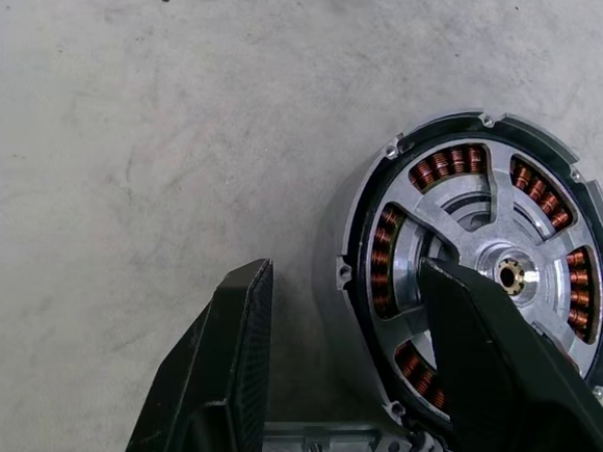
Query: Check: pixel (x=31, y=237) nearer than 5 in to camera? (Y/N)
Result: Y
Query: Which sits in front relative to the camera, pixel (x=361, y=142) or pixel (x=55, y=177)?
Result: pixel (x=55, y=177)
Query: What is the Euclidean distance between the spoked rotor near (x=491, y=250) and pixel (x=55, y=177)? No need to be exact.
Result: 5 in
